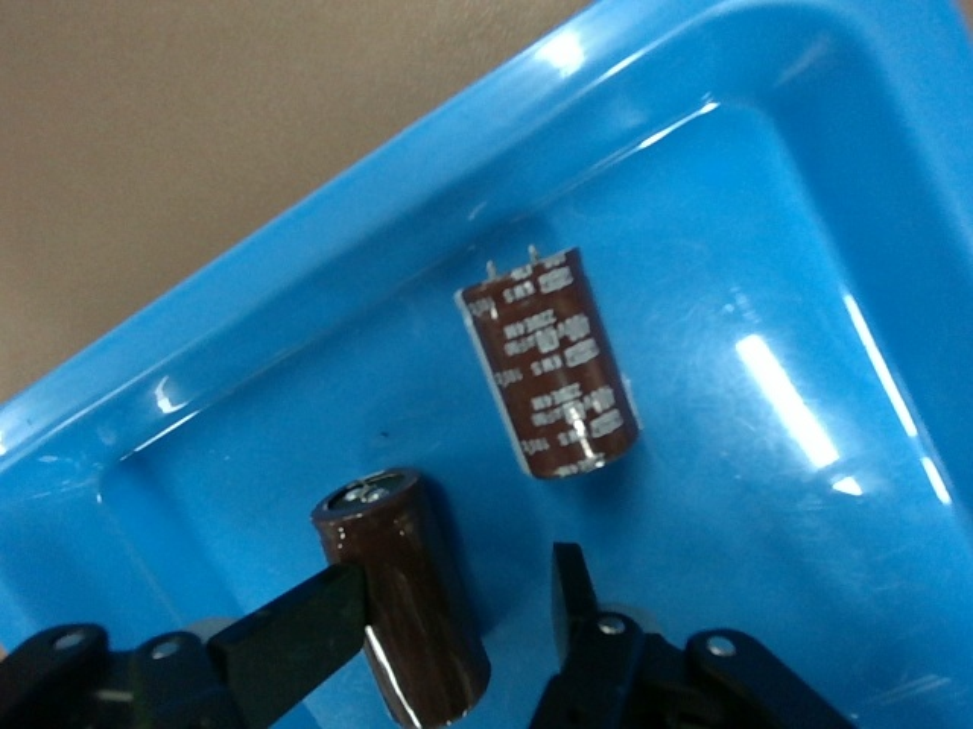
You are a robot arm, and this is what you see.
If you traced a finger across the picture starting from its right side, would it hit the brown cylindrical capacitor seen at (376, 524) after the dark brown capacitor seen at (535, 327)?
Answer: Yes
When the brown cylindrical capacitor seen at (376, 524) is pulled away from the dark brown capacitor seen at (535, 327), which side of the brown cylindrical capacitor seen at (376, 524) goes last, right or left?
Answer: Right
If a crop mistakenly cut the part of the blue tray seen at (754, 166) out of the photo, which half was removed, right or left?
Answer: Right
